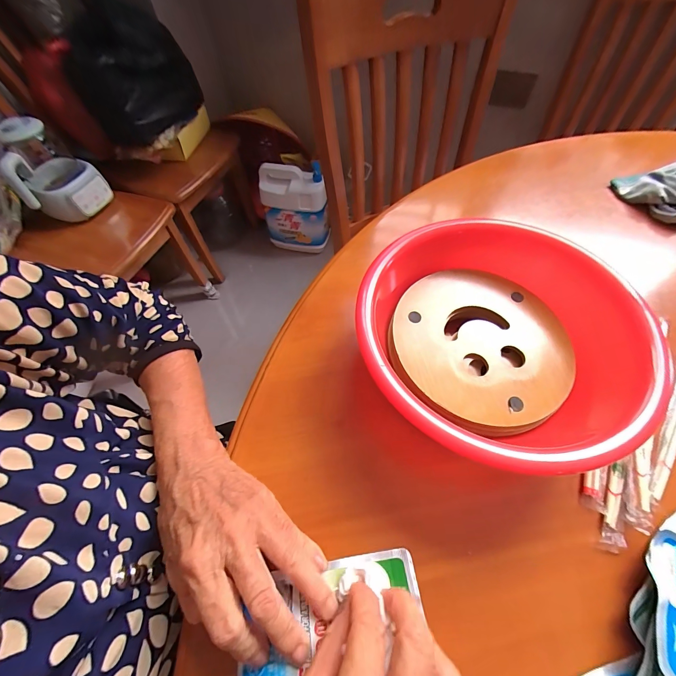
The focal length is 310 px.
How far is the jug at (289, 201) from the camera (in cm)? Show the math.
Edge pixels: (293, 164), (293, 251)
True span ≈ 35.9 cm
Span in the image = 251 - 164 = 87 px
Depth = focal length · true span / span in the image = 310 · 35.9 / 87 = 127.9 cm
